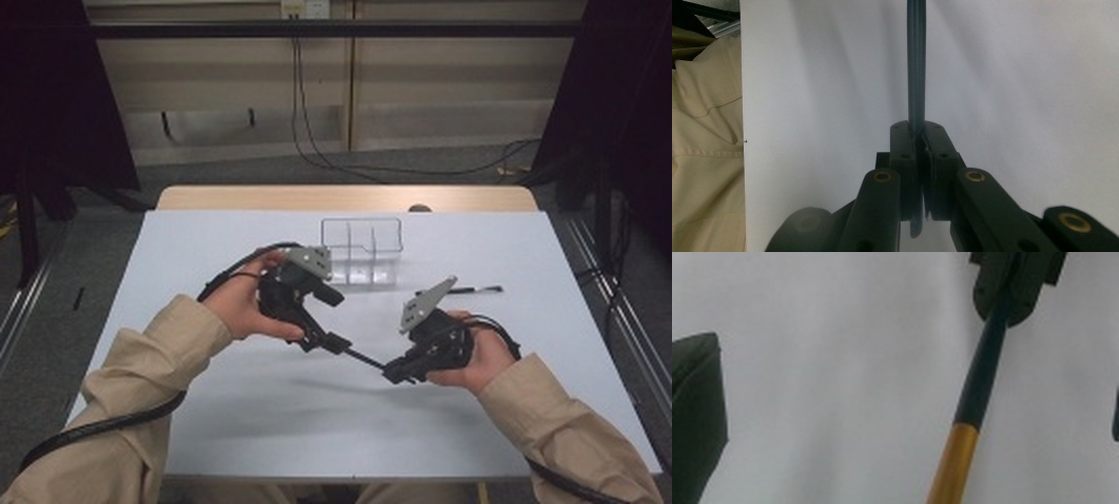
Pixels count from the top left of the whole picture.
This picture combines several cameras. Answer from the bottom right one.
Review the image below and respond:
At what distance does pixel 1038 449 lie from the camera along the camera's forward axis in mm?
218

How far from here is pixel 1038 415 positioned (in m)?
0.224

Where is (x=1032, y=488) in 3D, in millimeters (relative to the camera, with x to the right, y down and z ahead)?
(55, 44, 210)

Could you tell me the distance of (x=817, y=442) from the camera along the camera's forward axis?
20.1 cm

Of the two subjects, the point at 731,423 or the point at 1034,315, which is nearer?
the point at 731,423

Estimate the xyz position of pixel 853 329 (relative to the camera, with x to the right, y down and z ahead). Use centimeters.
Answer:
(-1.9, -2.2, 22.3)

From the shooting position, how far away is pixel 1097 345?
9.60 inches

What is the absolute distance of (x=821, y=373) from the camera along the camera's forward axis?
0.212 m

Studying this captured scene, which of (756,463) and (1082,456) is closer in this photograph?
(756,463)

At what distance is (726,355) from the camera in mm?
208

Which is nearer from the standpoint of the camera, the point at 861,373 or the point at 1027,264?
the point at 1027,264

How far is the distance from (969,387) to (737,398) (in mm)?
103

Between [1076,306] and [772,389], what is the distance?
15.2 cm

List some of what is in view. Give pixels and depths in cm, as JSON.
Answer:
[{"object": "thin brush", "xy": [976, 387], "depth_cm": 14.3}]

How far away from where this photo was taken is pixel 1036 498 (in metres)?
0.209

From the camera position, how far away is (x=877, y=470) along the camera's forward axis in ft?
0.661

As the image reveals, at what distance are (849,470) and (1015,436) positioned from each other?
0.072 meters

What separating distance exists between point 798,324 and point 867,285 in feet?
0.127
